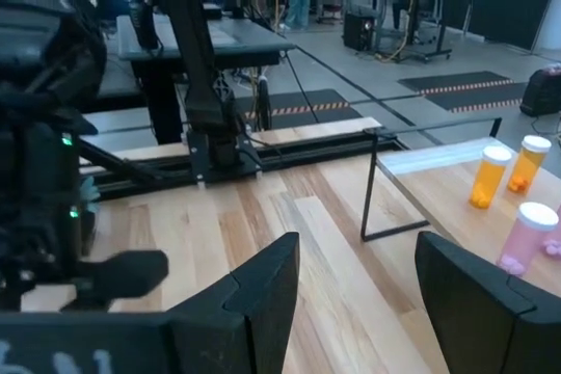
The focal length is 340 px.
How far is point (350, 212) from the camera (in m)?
0.577
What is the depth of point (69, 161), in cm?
25.6
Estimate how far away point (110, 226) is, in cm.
52.2
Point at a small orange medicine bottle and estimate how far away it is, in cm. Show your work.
Position in the image: (497, 155)
Endpoints: (474, 206), (500, 146)
Size in pixels = sqrt((500 - 474)^2 + (206 - 146)^2) = 65 px
Real size ≈ 6.7 cm
Depth = focal length * real size / size in pixels = 340 * 6.7 / 65 = 35.0 cm
